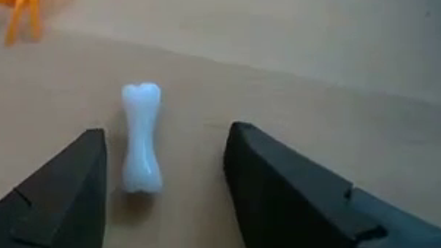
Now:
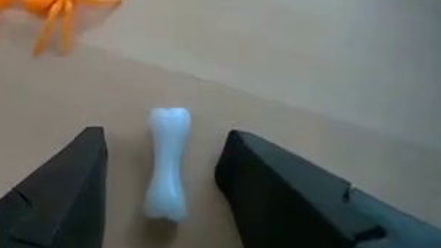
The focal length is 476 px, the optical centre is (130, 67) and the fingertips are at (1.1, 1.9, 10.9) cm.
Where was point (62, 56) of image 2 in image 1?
[33, 43]
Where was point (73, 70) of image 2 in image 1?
[47, 57]
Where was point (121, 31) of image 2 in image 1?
[92, 13]
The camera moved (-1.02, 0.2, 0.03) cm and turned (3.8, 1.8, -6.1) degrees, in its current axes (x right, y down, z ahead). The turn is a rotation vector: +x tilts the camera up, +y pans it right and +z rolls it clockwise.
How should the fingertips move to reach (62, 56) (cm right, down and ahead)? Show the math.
In image 1: (33, 43)
Lens distortion: small
Without the rotation = (33, 43) rotated by (-3.8, -1.8, 6.1) degrees = (19, 63)
Shift in x = 19 - 62 = -43 px
Pixels from centre = 19 - 130 = -111 px
Depth = (focal length * move right - pixels from centre * move ahead) / shift = (476 * (-1.02) - (-111) * 0.03) / (-43) = (-485.52 - (-3.33)) / (-43) = -482.19 / (-43) = 11.2 cm
Right of the camera = (x - centre x) * depth / focal length = (62 - 130) * 11.2 / 476 = -1.6 cm
Down from the camera = (y - centre y) * depth / focal length = (56 - 67) * 11.2 / 476 = -0.3 cm
Offset = (right, down, depth) - fingertips = (-1.6, -0.3, 11.2) - (1.1, 1.9, 10.9) = (-2.7, -2.2, 0.3) cm
Between the fingers? no
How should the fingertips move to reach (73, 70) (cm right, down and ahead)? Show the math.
In image 1: (47, 57)
Lens distortion: small
Without the rotation = (47, 57) rotated by (-3.8, -1.8, 6.1) degrees = (31, 79)
Shift in x = 31 - 73 = -42 px
Pixels from centre = 31 - 130 = -99 px
Depth = (focal length * move right - pixels from centre * move ahead) / shift = (476 * (-1.02) - (-99) * 0.03) / (-42) = (-485.52 - (-2.97)) / (-42) = -482.55 / (-42) = 11.5 cm
Right of the camera = (x - centre x) * depth / focal length = (73 - 130) * 11.5 / 476 = -1.4 cm
Down from the camera = (y - centre y) * depth / focal length = (70 - 67) * 11.5 / 476 = 0.1 cm
Offset = (right, down, depth) - fingertips = (-1.4, 0.1, 11.5) - (1.1, 1.9, 10.9) = (-2.5, -1.8, 0.6) cm
Between the fingers? maybe
